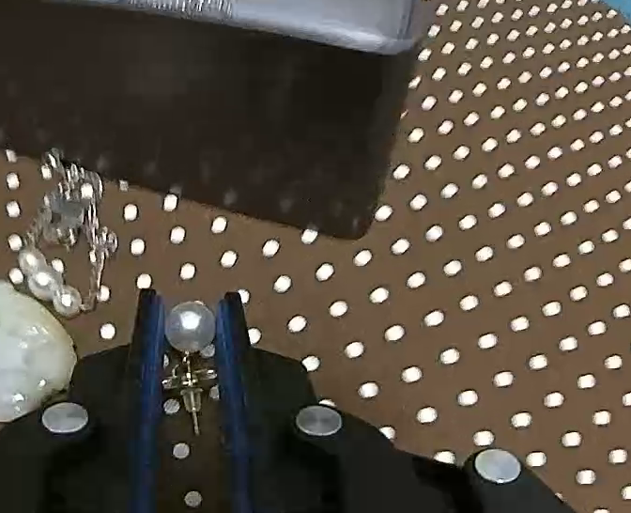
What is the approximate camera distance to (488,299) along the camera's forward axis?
15.9 cm

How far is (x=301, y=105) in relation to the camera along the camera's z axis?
12.4 centimetres

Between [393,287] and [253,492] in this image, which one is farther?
[393,287]

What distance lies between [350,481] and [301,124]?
0.270ft

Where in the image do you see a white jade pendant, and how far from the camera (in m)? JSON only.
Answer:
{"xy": [9, 348], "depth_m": 0.129}

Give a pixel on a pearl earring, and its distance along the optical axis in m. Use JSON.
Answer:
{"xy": [190, 329], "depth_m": 0.128}

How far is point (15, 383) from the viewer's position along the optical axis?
4.93 inches

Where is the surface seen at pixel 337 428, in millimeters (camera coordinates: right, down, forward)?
(4, 26, 84)

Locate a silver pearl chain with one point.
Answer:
[70,244]

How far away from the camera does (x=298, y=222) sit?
0.533 ft

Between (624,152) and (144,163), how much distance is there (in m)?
0.17

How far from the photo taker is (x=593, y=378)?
149 millimetres

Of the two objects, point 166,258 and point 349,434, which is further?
point 166,258

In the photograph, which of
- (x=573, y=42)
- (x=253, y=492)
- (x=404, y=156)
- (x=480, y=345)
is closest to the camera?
(x=253, y=492)

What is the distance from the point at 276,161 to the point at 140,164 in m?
0.04

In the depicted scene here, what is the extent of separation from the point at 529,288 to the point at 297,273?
0.07m

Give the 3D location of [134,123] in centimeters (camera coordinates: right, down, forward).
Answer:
(-4.6, -3.4, 14.1)

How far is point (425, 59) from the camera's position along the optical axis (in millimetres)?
212

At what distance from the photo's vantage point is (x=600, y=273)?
16.7 centimetres

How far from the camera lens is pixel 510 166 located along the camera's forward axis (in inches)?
7.30
